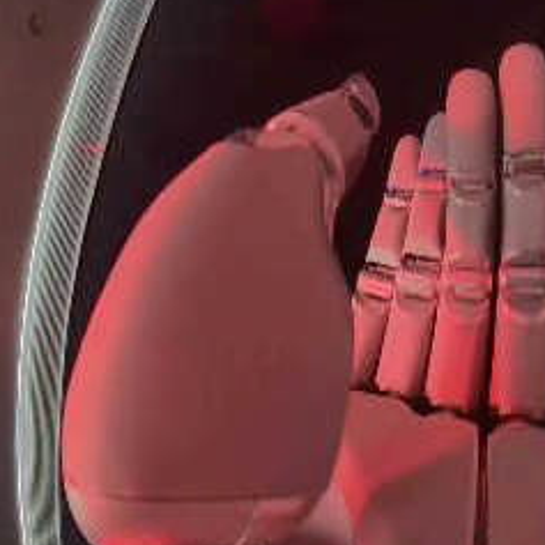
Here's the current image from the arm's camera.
**Question:** whether the surface at x=380, y=44 is farther from the viewer than the surface at x=261, y=37
Return a boolean.
**Answer:** False

**Question:** What is the distance between the camera and the surface at x=251, y=60, in cm?
**Answer:** 88.3

**Question:** I'd like to know the distance between the surface at x=90, y=254 and the surface at x=254, y=42. Answer in cm.
**Answer:** 94.5

**Question:** Of the two, the surface at x=281, y=10 and the surface at x=364, y=14, which is closest to the camera?
**Answer:** surface at x=364, y=14

**Question:** In the actual world, the surface at x=364, y=14 is how far from the surface at x=380, y=44, in cm?
**Answer:** 10.2

**Question:** how far apart the surface at x=251, y=60 and the surface at x=261, y=37
Answer in cm.
**Answer:** 7.1

**Question:** Farther one, the surface at x=90, y=254 or the surface at x=254, y=42?
**Answer:** surface at x=90, y=254

